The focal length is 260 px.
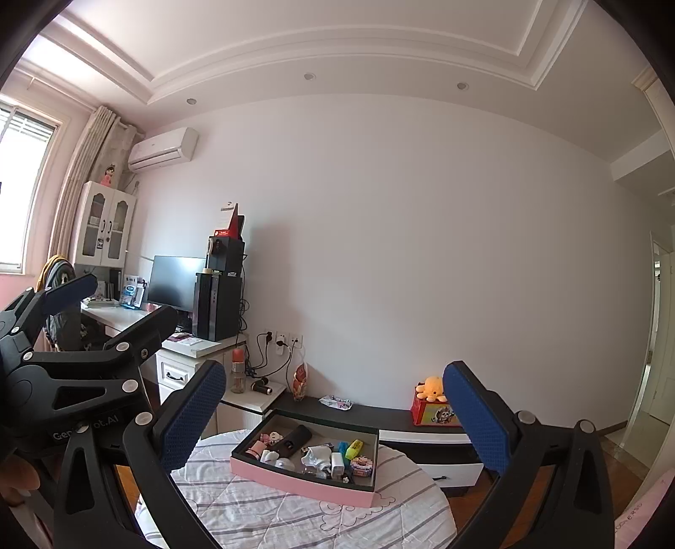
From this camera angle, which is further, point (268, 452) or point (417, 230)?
point (417, 230)

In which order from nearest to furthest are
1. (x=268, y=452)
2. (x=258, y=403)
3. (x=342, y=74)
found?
(x=268, y=452) → (x=258, y=403) → (x=342, y=74)

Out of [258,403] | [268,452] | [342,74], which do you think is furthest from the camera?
[342,74]

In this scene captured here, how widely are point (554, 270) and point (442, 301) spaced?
0.941m

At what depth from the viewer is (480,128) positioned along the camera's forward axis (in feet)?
4.724

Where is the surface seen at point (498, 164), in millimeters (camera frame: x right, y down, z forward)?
(1178, -886, 1422)

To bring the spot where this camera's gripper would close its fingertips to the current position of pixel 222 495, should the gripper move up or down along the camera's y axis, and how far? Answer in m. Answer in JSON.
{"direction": "down", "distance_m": 0.338}

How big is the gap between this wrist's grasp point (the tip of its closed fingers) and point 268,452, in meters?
0.448

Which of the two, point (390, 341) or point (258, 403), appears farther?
point (390, 341)

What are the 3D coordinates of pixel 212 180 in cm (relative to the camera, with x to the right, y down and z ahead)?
(-93.5, -85.3, 175.3)

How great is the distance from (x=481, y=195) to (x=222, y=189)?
1846mm

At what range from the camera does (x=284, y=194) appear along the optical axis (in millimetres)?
1646

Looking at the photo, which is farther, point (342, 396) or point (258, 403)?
point (342, 396)

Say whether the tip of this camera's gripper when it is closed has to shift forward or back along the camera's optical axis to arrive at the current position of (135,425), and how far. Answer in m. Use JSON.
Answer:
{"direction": "back", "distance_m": 0.071}

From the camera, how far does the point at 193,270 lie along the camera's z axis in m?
1.553

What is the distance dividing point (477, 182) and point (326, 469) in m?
1.779

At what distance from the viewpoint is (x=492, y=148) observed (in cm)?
142.8

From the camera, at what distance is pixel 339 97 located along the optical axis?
1.614 metres

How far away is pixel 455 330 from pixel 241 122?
224.2 cm

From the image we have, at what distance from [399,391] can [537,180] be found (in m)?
1.829

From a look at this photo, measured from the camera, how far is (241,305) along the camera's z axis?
1655mm

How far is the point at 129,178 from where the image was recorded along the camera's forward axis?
1.957m

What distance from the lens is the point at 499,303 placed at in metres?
1.405

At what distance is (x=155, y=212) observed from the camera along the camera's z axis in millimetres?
1849

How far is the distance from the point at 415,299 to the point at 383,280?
0.223m

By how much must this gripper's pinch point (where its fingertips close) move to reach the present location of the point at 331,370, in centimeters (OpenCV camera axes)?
(-0.9, 46.2, 142.3)

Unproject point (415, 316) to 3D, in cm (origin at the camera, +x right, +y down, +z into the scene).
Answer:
(49.2, 15.8, 149.0)
